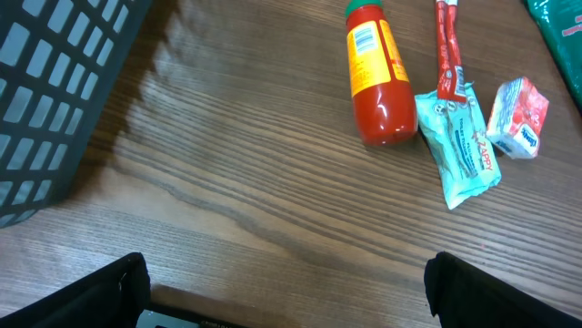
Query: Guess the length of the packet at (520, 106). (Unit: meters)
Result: approx. 0.082 meters
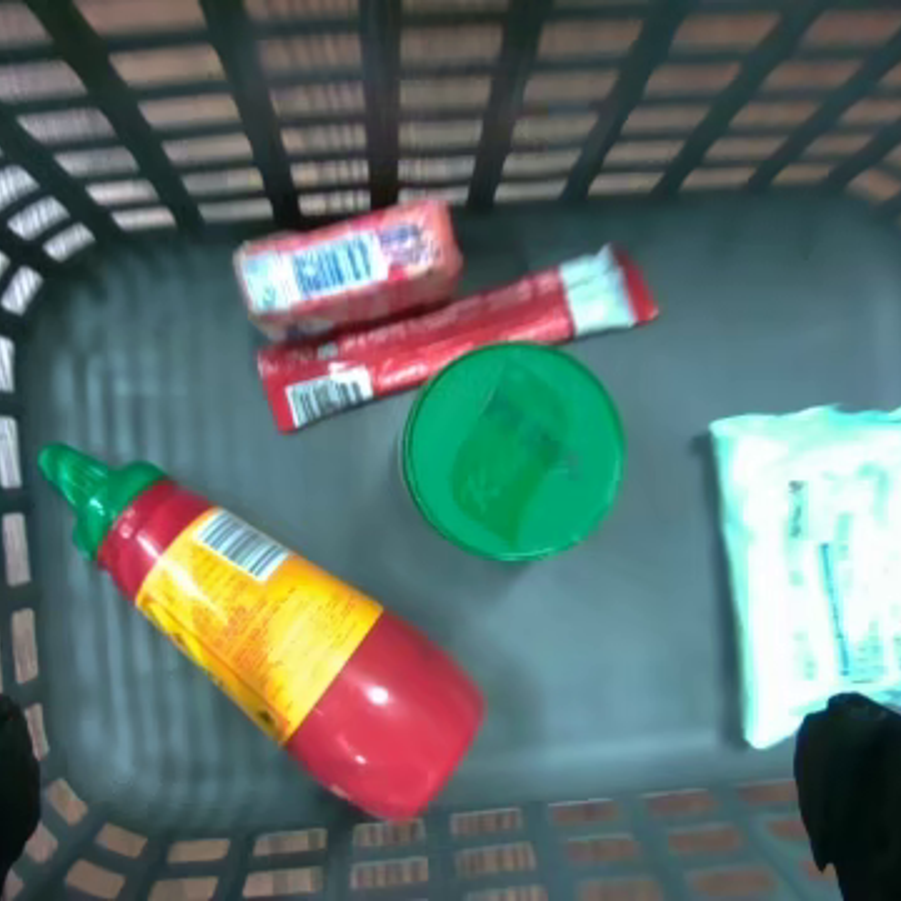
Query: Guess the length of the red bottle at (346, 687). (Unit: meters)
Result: approx. 0.180 meters
